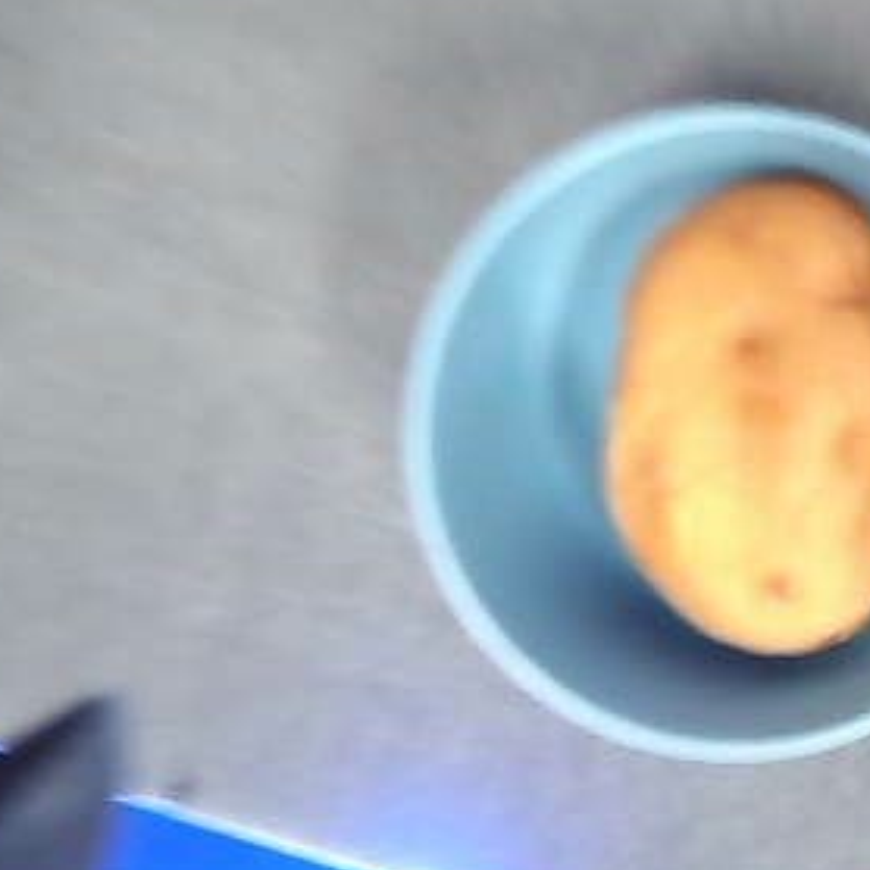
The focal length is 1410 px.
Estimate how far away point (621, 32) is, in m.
0.313
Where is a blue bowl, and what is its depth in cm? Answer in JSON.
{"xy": [514, 345], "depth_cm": 28.9}
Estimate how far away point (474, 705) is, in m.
0.324
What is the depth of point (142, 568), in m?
0.330
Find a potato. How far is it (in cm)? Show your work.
Pixel: (765, 408)
Edges: (737, 646), (794, 180)
Apparent size = √((794 − 737)² + (646 − 180)²) = 469 px
True size ≈ 9.1 cm
Distance from the camera = focal length × true size ÷ apparent size = 1410 × 9.1 ÷ 469 = 27.4 cm
